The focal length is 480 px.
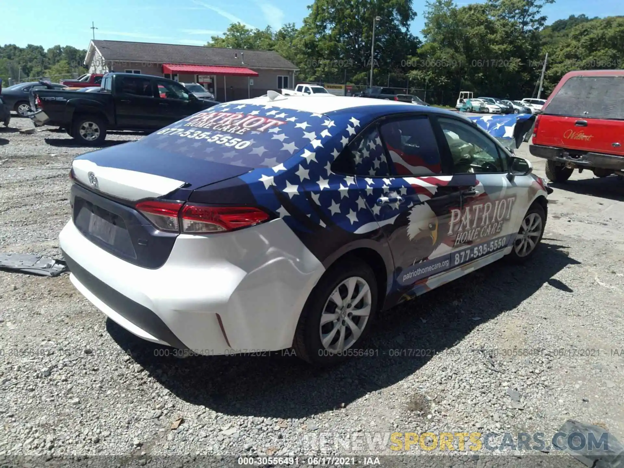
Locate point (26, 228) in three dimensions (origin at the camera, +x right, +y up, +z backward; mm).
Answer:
(-3222, 57, -5398)

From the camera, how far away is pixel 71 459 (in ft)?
7.63

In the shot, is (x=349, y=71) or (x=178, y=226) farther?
(x=349, y=71)

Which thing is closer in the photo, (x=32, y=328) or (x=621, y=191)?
(x=32, y=328)

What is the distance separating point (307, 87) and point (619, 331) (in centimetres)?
3187

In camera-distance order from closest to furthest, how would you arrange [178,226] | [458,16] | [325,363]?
[178,226] → [325,363] → [458,16]

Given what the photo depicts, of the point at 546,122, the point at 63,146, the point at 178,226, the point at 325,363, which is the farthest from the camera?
the point at 63,146

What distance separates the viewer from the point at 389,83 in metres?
54.5

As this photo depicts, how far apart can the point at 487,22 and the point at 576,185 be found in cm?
5684

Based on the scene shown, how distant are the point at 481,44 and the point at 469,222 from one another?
201ft

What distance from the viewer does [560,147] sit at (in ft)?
29.7

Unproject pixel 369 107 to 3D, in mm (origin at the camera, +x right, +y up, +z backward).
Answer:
(413, 909, -3422)

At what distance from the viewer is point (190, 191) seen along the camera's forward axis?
7.96 feet

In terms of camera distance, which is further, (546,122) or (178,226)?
(546,122)

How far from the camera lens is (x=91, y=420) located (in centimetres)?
258

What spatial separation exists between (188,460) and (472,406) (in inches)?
65.9

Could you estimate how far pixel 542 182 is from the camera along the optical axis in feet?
16.9

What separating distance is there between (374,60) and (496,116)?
183 ft

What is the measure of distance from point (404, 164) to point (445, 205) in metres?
0.51

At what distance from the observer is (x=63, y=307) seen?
3682 mm

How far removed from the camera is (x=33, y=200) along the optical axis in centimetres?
653

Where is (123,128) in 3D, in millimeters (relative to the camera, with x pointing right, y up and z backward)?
(-4884, 2748, -12414)

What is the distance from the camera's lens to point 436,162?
12.1ft
